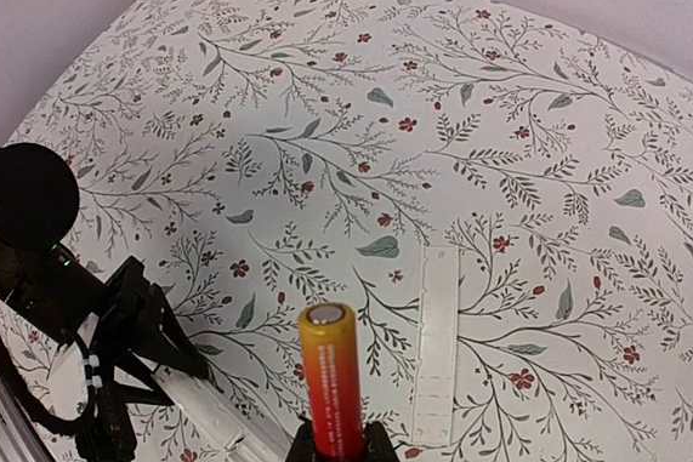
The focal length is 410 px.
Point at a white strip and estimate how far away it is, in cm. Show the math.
Pixel: (438, 301)
Opposite edges: (418, 345), (456, 347)
Span in pixels = √((456 - 418)² + (347 - 345)²) = 38 px
Actual span ≈ 2.7 cm
Depth = focal length · actual span / span in pixels = 410 · 2.7 / 38 = 29.1 cm
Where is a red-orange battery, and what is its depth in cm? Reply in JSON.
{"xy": [328, 325], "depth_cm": 6.8}
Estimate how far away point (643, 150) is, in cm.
30.9
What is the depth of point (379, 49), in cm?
42.7
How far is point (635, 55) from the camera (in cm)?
35.7
